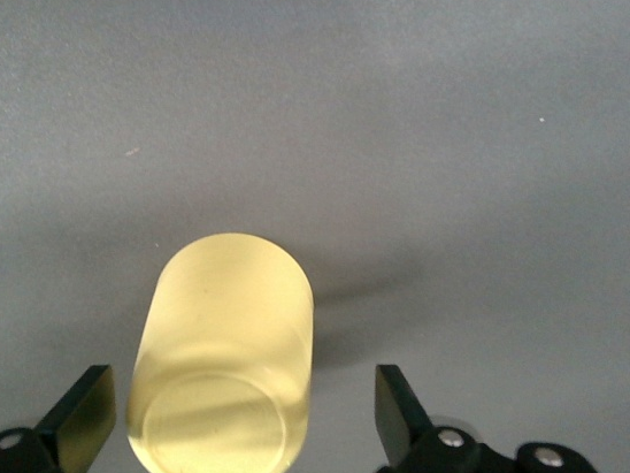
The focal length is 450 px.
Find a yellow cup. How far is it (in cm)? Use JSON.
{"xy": [220, 395], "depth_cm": 12.3}
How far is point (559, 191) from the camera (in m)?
0.202
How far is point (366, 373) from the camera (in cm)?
22.4
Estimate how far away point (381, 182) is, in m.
0.198
